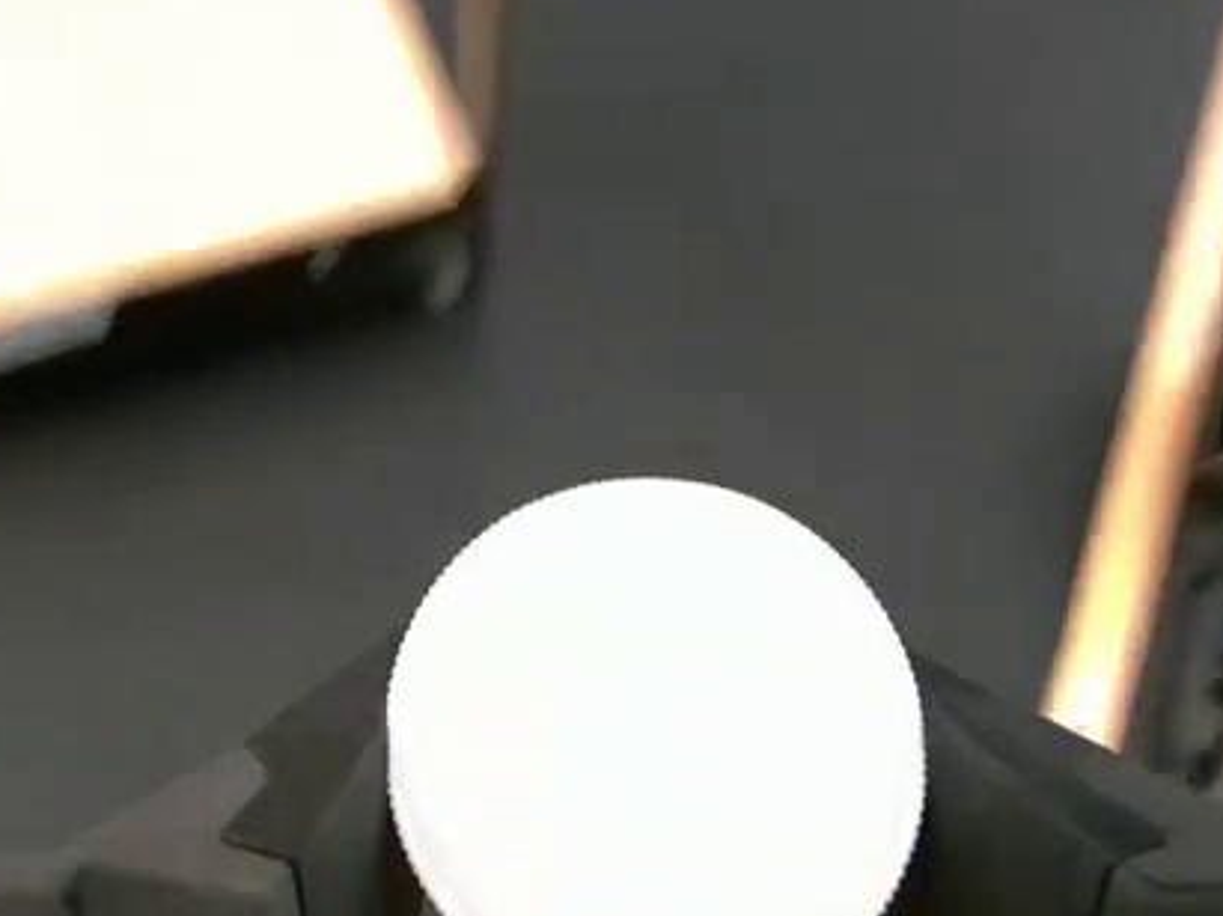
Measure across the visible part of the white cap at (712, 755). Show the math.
Actual size ≈ 4.1 cm
Edges: (391, 755), (920, 755)
Apparent size = 920 − 391 = 529 px
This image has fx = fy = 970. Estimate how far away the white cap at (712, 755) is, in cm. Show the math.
Depth = focal length × actual size ÷ apparent size = 970 × 4.1 ÷ 529 = 7.5 cm
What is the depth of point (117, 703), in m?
0.220
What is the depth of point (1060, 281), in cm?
28.3
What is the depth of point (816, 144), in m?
0.290
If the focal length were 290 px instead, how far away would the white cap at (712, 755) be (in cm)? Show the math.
Depth = focal length × actual size ÷ apparent size = 290 × 4.1 ÷ 529 = 2.2 cm
